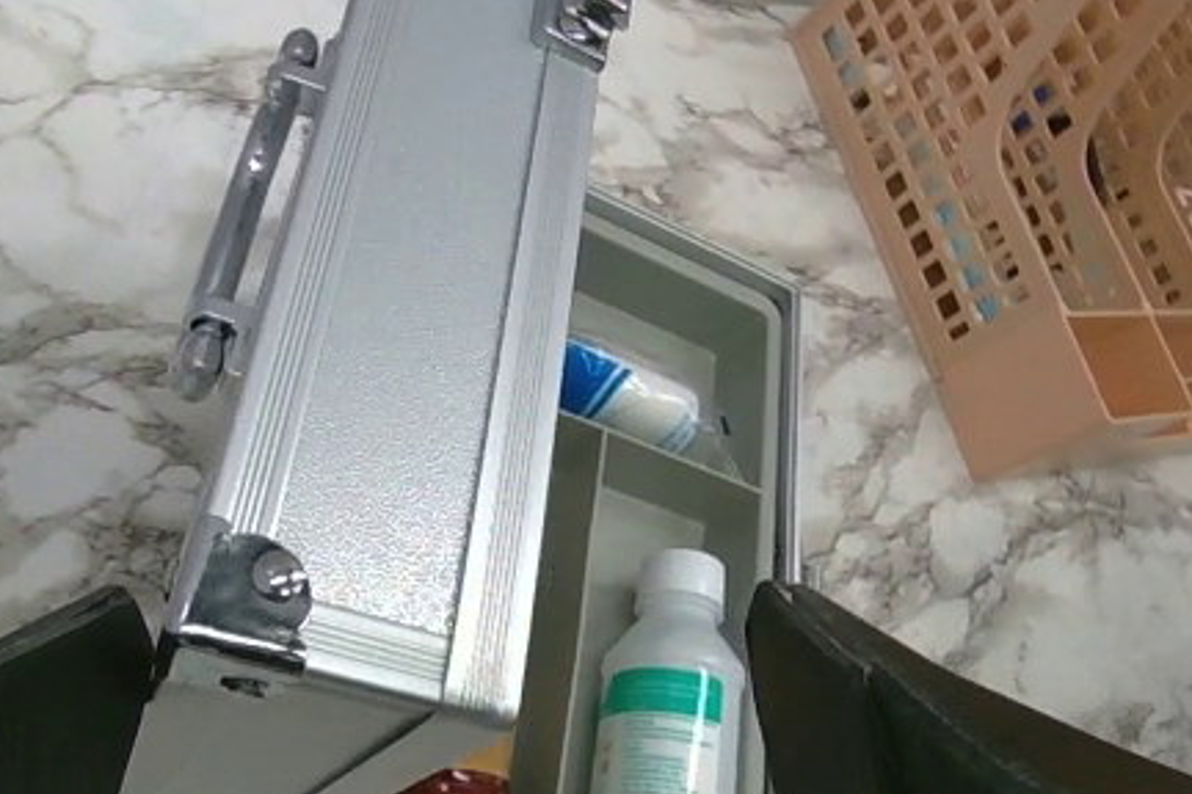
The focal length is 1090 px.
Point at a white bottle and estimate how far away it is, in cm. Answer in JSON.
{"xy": [674, 679], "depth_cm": 33.0}
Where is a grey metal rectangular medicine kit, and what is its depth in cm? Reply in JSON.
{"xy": [412, 555], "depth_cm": 12.6}
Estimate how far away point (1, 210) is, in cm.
41.9
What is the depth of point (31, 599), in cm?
37.1
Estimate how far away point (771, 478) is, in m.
0.393
